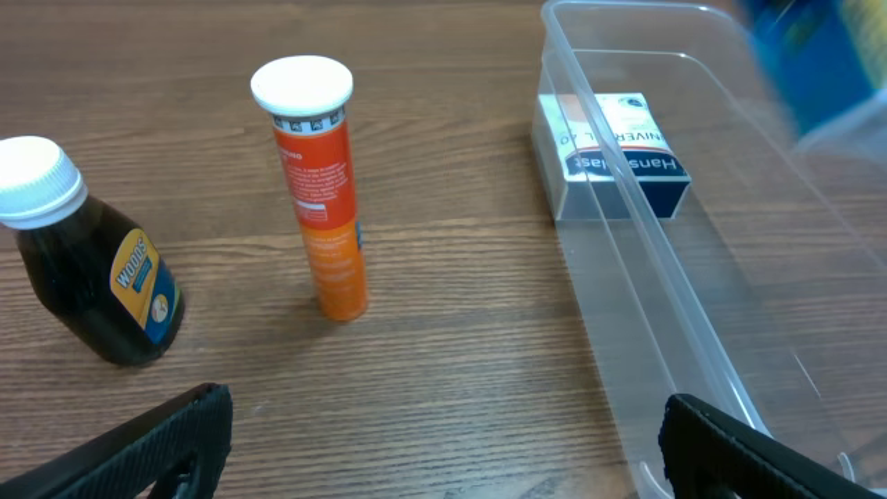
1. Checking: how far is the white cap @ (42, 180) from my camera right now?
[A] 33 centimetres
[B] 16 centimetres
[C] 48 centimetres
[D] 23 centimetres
B
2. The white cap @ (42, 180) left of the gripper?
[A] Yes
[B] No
A
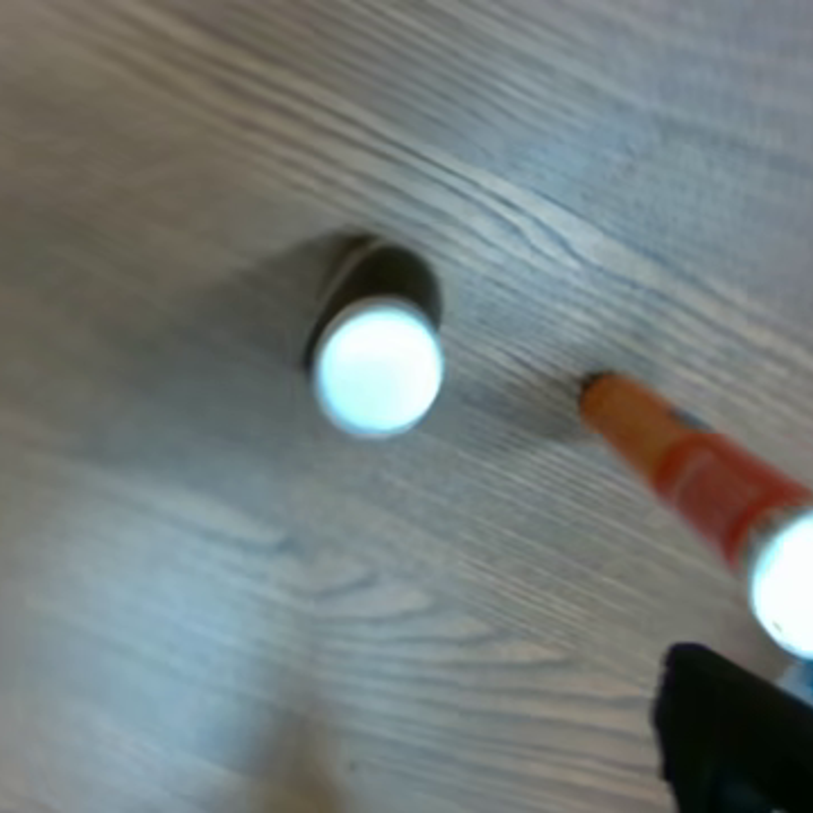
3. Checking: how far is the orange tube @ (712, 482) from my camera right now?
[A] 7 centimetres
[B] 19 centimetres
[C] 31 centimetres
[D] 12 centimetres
B
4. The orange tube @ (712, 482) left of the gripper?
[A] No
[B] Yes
A
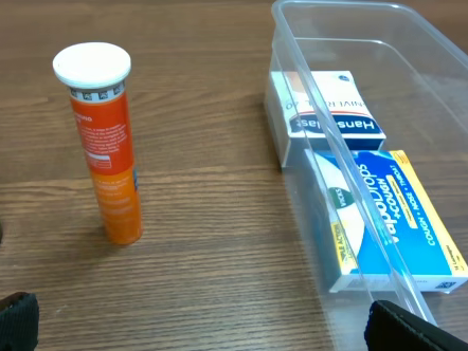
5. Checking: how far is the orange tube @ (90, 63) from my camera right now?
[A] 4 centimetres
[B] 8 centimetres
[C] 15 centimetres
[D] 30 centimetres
C
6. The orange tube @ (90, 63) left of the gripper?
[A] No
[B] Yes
B
